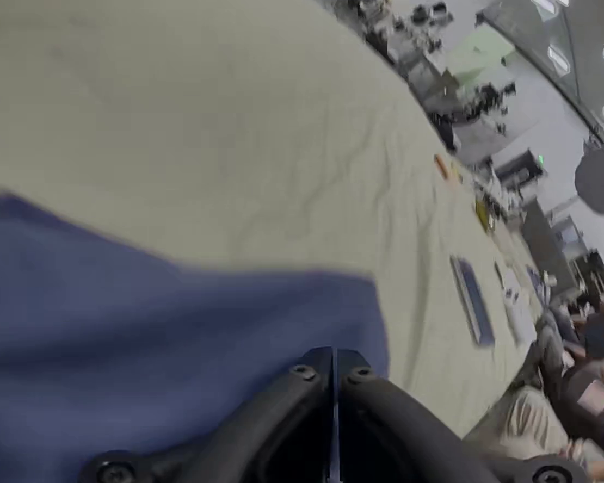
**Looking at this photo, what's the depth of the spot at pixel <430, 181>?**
589 millimetres

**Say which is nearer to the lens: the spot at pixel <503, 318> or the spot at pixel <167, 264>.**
the spot at pixel <167, 264>

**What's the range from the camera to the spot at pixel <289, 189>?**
268 millimetres

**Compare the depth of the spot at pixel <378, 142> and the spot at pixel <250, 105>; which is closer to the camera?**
the spot at pixel <250, 105>

